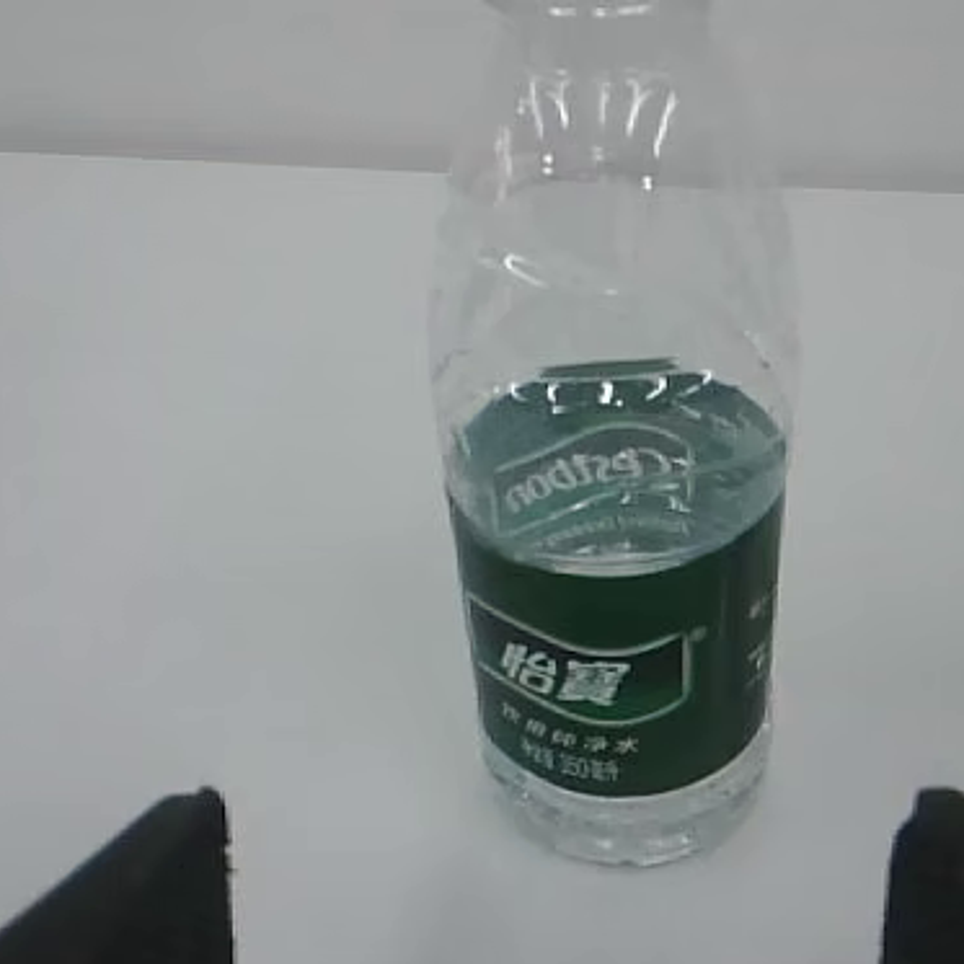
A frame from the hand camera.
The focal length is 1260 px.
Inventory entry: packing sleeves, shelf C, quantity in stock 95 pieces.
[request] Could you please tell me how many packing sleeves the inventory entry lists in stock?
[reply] The inventory entry lists 95 pieces in stock.
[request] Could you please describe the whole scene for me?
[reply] A clear plastic water bottle with a green label stands on a plain white surface, partly filled with clear liquid. The dark tips of a gripper appear at the lower left and lower right edges, and the background behind the surface is grey.
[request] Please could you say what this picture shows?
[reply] The picture shows a partly filled, clear plastic bottle with a green label on a white surface, seen between two dark gripper tips.
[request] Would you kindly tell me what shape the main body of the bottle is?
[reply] The body of the bottle is roughly cylindrical, narrowing towards the neck.
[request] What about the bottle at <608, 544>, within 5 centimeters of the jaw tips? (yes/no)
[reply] No.
